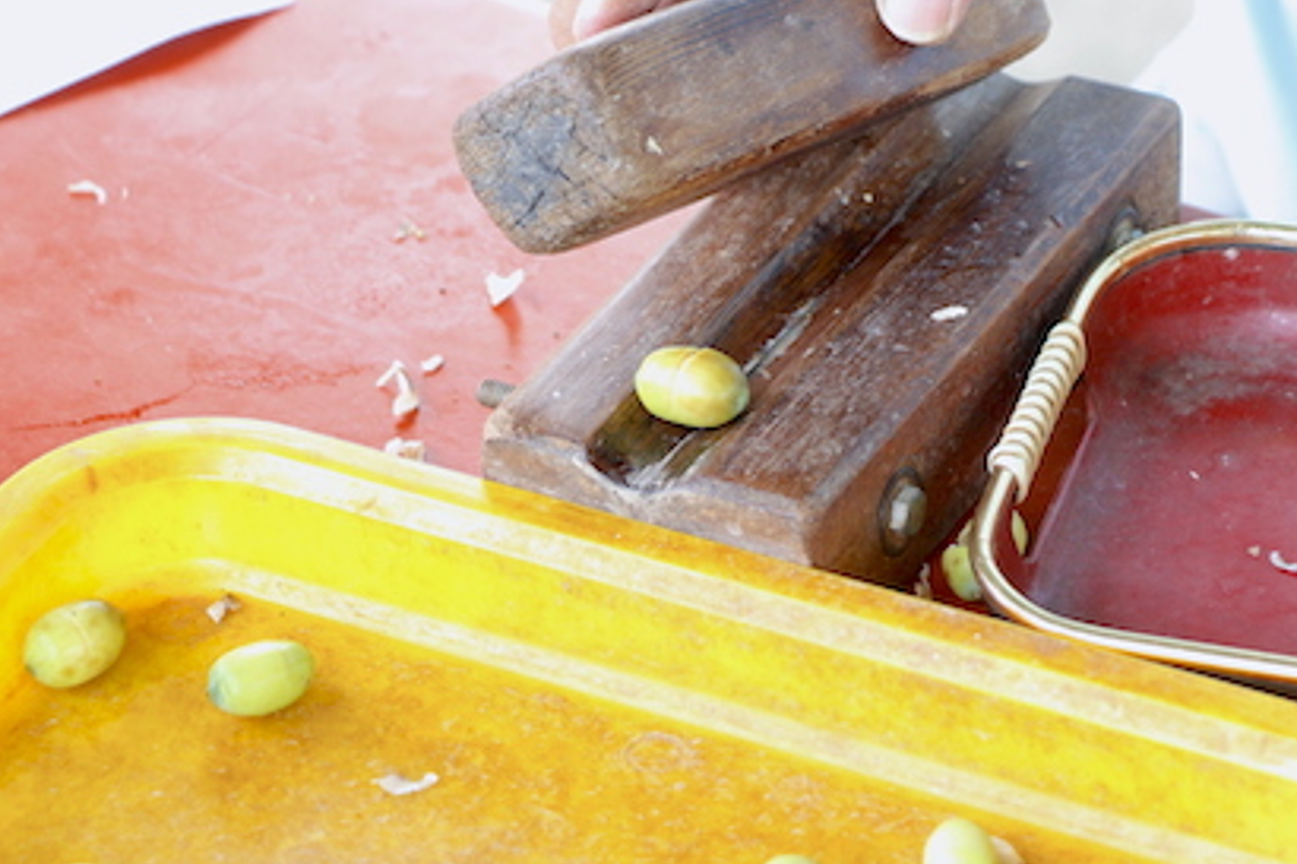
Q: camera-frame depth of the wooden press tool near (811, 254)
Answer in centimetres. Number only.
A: 61.5
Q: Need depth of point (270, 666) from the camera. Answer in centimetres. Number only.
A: 55.6
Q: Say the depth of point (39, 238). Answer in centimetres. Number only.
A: 71.3
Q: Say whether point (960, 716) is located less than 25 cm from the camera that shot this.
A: Nope
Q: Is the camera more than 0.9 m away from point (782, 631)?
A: Nope
